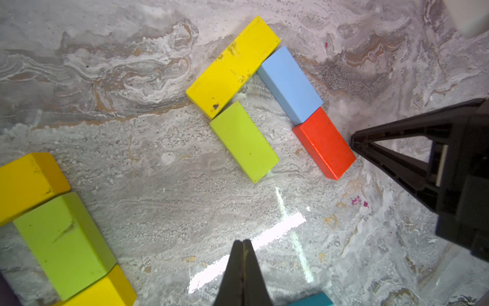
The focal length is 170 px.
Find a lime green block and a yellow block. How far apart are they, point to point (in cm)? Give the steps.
Lime green block: at (244, 141), depth ≈ 14.2 cm
Yellow block: at (232, 67), depth ≈ 14.1 cm
Offset across the image ≈ 5.8 cm
Depth offset = 14.2 − 14.1 = 0.1 cm
Straight-line distance = √(offset across the image² + depth offset²) = √(5.8² + 0.1²) = 5.8 cm
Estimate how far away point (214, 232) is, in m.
0.150
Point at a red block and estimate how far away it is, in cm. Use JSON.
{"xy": [324, 143], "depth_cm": 15.7}
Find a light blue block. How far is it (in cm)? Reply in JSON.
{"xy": [289, 85], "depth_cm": 15.1}
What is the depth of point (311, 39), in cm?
17.3
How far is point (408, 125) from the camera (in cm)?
12.5
